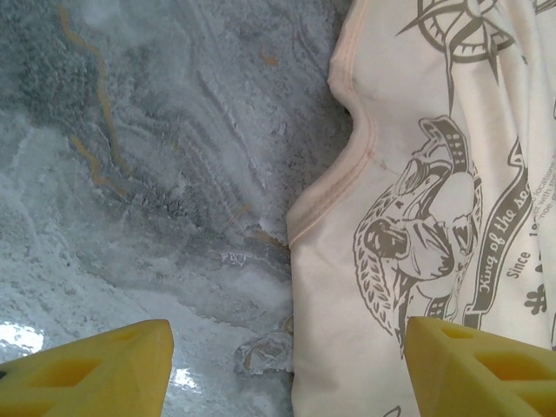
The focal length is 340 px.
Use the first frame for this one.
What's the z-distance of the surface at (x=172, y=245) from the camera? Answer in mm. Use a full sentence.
The distance between the lens and the surface at (x=172, y=245) is 148 mm.

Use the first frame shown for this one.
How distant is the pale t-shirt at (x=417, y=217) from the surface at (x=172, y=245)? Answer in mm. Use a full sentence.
As the crow flies, the surface at (x=172, y=245) to the pale t-shirt at (x=417, y=217) is 118 mm.

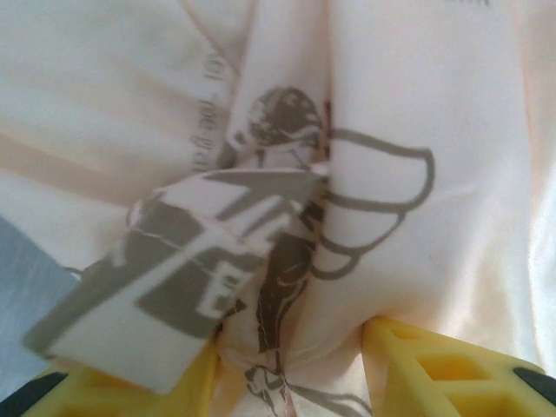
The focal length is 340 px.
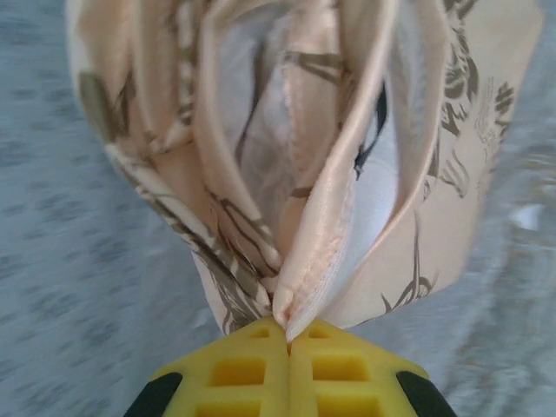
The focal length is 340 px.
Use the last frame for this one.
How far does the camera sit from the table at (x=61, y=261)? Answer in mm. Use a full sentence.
In camera coordinates, the table at (x=61, y=261) has a depth of 393 mm.

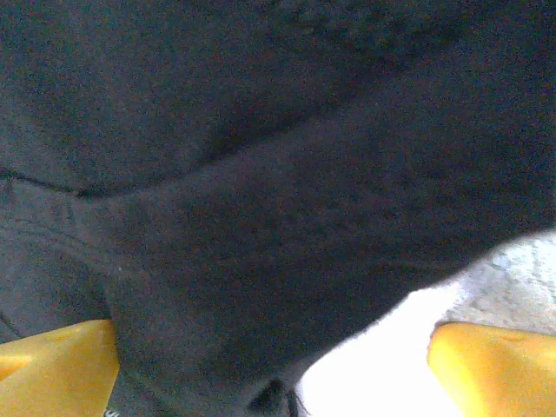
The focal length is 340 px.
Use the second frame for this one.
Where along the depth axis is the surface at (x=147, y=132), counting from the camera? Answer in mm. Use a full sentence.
From the lens, the surface at (x=147, y=132) is about 80 mm away.

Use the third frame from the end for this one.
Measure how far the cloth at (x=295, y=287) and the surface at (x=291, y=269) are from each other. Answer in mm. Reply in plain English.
Straight-line distance, the cloth at (x=295, y=287) to the surface at (x=291, y=269): 5 mm.

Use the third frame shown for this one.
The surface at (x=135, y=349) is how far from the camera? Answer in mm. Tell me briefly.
The depth at the surface at (x=135, y=349) is 479 mm.

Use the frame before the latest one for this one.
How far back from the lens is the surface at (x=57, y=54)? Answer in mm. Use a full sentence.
Along the camera's viewing axis, the surface at (x=57, y=54) is 351 mm out.

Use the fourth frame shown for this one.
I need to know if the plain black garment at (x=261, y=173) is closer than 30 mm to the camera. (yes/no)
no

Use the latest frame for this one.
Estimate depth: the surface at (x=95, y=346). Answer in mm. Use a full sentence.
The camera sees the surface at (x=95, y=346) at a depth of 83 mm.

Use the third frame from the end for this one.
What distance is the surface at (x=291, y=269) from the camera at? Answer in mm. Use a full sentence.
In camera coordinates, the surface at (x=291, y=269) has a depth of 83 mm.

